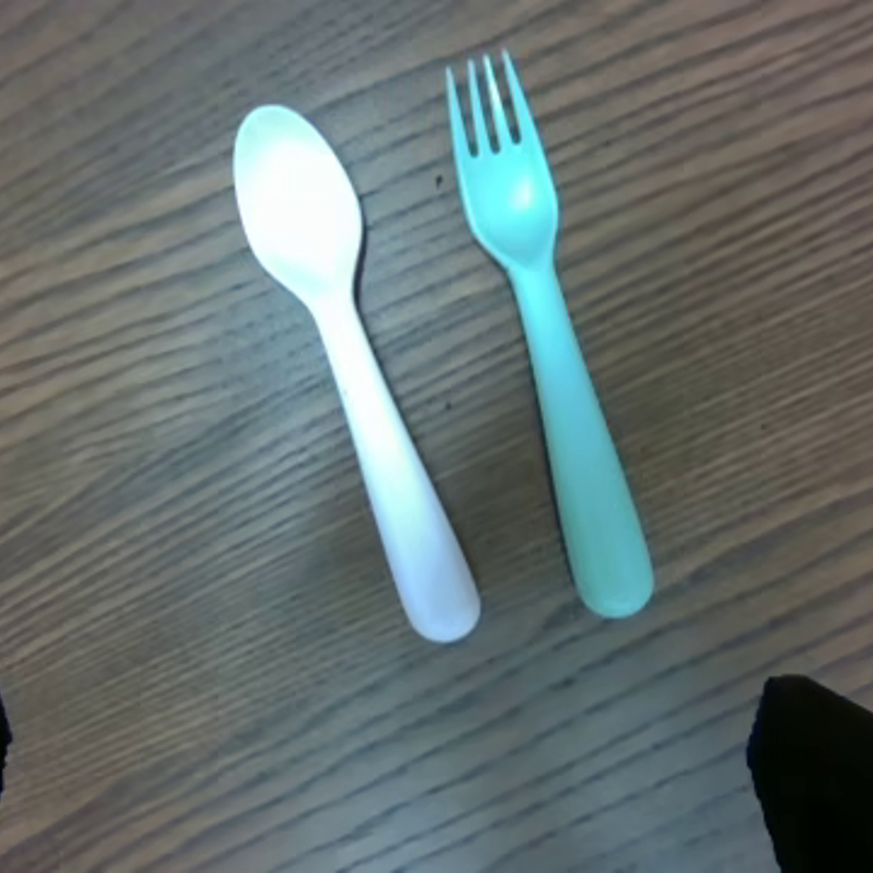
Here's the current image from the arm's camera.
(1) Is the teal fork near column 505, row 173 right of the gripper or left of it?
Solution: Right.
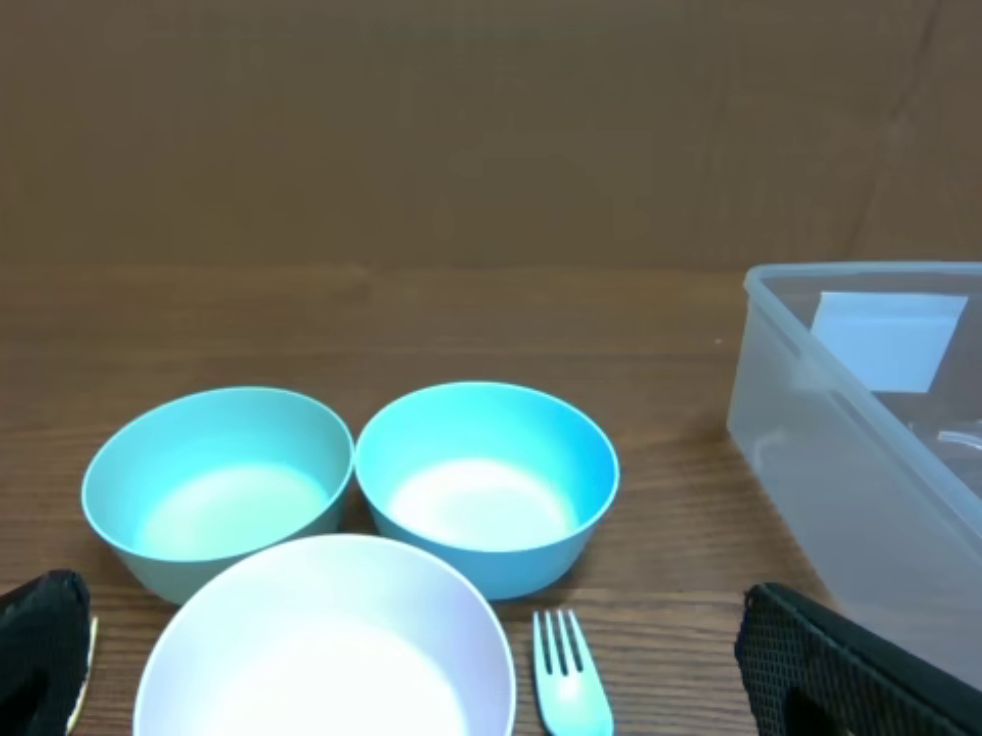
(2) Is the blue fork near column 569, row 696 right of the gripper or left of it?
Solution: Right.
